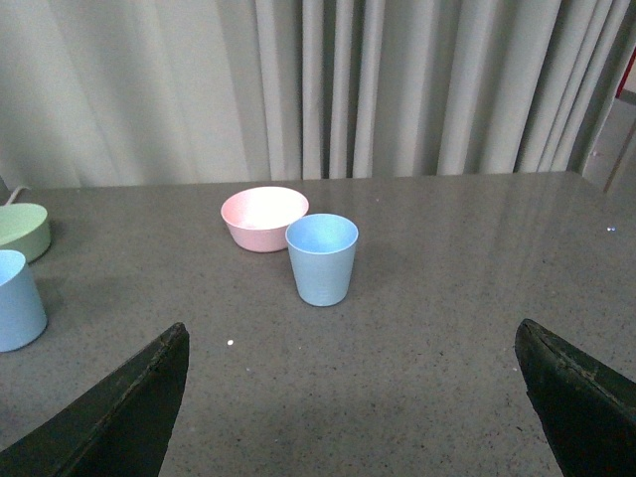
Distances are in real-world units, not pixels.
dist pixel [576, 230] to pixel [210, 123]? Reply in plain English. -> The straight-line distance between pixel [576, 230] and pixel [210, 123] is 591 millimeters.
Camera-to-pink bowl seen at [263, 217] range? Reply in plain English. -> The estimated depth of the pink bowl seen at [263, 217] from the camera is 592 millimeters.
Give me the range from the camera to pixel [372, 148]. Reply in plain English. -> Pixel [372, 148] has a depth from the camera of 688 millimeters.
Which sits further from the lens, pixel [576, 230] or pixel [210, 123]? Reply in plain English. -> Comparing how far pixel [210, 123] and pixel [576, 230] are from the camera, the farther is pixel [210, 123].
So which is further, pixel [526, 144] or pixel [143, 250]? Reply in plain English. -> Between pixel [526, 144] and pixel [143, 250], the object deeper in the scene is pixel [526, 144].
